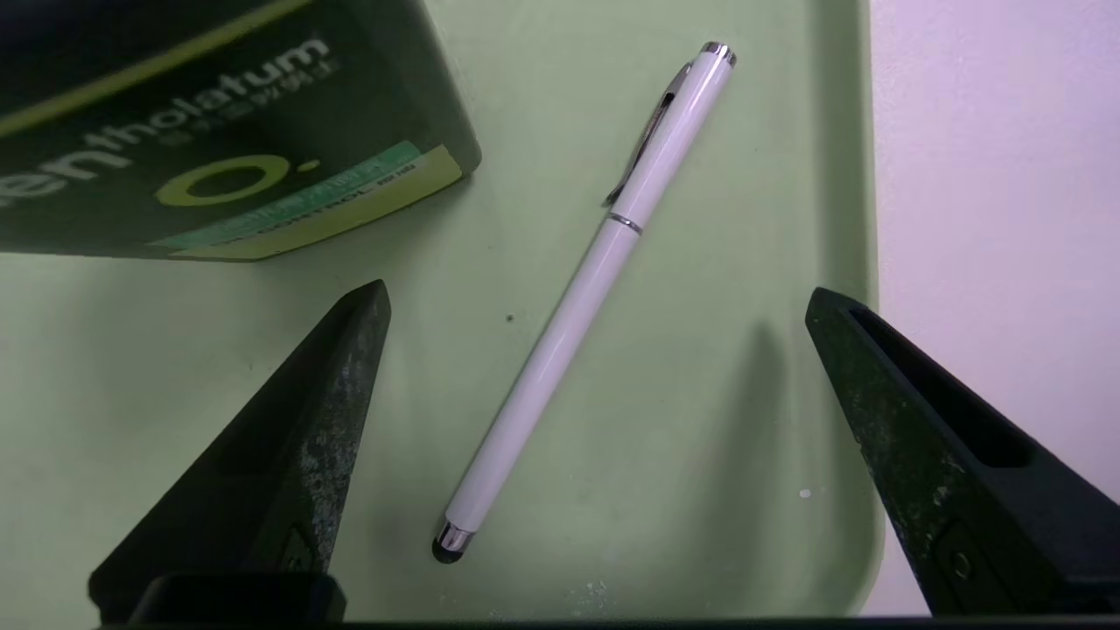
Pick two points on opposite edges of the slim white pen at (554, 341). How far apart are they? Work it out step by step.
Real span ≈ 14.2 cm
Edges: (435, 556), (720, 43)
Span in pixels = √((720 − 435)² + (556 − 43)²) = 587 px
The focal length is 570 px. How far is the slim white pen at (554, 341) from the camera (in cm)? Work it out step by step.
Distance = focal length × real span / span in pixels = 570 × 14.2 / 587 = 13.8 cm
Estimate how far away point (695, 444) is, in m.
0.143
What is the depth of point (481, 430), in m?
0.141
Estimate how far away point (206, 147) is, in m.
0.062
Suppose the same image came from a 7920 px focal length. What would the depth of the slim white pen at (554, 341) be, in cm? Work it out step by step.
Distance = focal length × real span / span in pixels = 7920 × 14.2 / 587 = 191.6 cm
